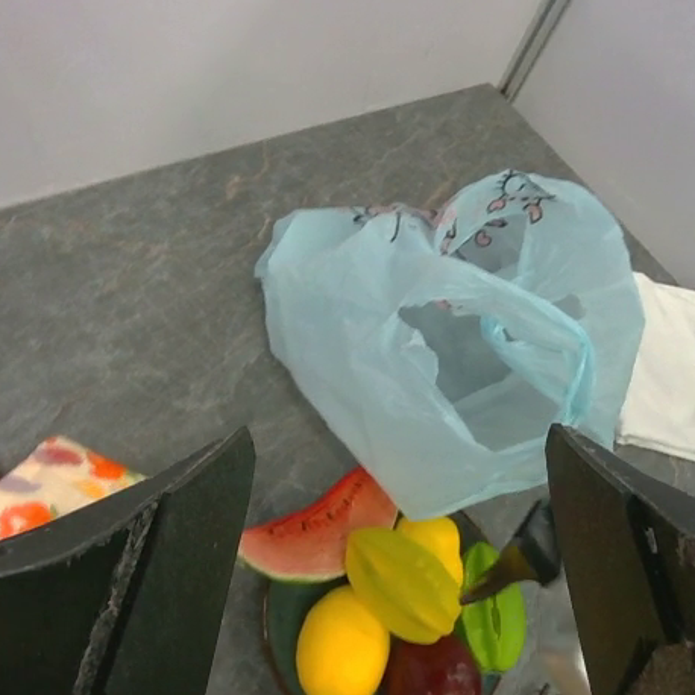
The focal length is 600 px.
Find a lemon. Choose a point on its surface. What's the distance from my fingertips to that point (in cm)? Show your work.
Where the fingertips would meet: pixel (398, 440), depth ≈ 14.9 cm
Lemon: pixel (343, 644), depth ≈ 41.7 cm
Ahead = object depth - fingertip depth = 41.7 - 14.9 = 26.8 cm
Right of the fingertips ≈ -4.1 cm
Down from the fingertips ≈ 17.7 cm
Straight-line distance = √(ahead² + right² + down²) = √(26.8² + (-4.1)² + 17.7²) = 32.4 cm
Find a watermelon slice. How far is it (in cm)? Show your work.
Location: (299, 547)
Edge pixels: (304, 509), (340, 574)
Size in the image = √((340 - 304)² + (574 - 509)²) = 74 px
Actual size ≈ 5.7 cm
Distance = focal length · actual size / size in the image = 600 · 5.7 / 74 = 46.2 cm
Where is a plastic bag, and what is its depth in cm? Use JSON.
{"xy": [451, 284], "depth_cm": 40.2}
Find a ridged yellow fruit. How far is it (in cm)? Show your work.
Location: (393, 575)
Edge pixels: (357, 532), (448, 633)
Size in the image = √((448 - 357)² + (633 - 532)²) = 136 px
Actual size ≈ 9.6 cm
Distance = focal length · actual size / size in the image = 600 · 9.6 / 136 = 42.4 cm
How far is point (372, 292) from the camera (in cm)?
43.4
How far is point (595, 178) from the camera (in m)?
0.929
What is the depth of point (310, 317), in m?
0.460
